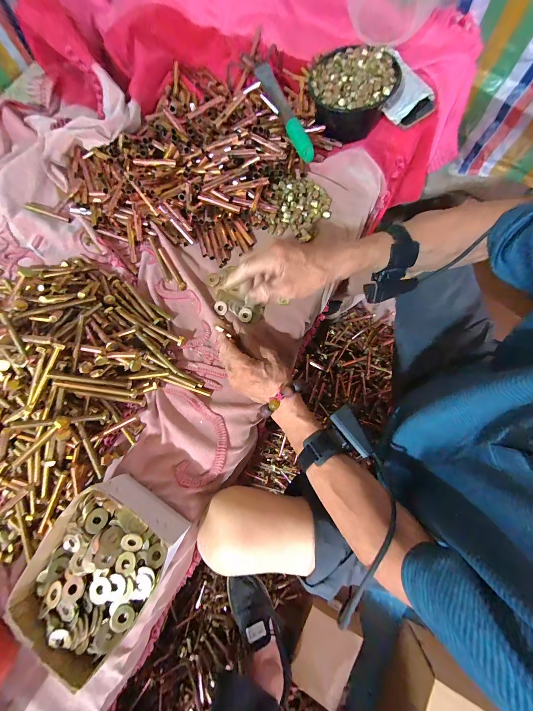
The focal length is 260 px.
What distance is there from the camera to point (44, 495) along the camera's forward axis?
35.7 centimetres

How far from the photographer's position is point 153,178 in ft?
1.51

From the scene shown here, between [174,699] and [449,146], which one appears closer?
[174,699]

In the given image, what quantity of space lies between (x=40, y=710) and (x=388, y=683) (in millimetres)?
728

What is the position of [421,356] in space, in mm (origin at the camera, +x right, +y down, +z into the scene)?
(298, 4, 499)

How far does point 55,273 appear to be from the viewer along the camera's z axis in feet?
1.61

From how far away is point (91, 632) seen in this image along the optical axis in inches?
11.53

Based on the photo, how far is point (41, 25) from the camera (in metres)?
0.58

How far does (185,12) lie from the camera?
2.073ft

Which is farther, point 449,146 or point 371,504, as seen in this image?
point 449,146

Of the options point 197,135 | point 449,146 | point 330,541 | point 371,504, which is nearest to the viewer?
point 371,504

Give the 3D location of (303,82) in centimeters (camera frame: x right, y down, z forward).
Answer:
(8.1, -60.1, 57.6)

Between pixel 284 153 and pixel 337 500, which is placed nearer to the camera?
pixel 337 500

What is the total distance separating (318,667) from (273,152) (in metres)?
1.13

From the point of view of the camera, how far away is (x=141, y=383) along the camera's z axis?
42.4cm

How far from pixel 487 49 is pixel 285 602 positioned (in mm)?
1432

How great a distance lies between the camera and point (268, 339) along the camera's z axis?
444mm

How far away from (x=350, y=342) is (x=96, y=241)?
709 mm

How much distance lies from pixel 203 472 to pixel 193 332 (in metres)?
0.23

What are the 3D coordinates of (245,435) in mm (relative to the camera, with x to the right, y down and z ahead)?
(-33, 129, 412)

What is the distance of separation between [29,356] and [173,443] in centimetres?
23.4

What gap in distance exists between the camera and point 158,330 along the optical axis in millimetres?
437

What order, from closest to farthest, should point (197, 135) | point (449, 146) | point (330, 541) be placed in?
point (330, 541)
point (197, 135)
point (449, 146)
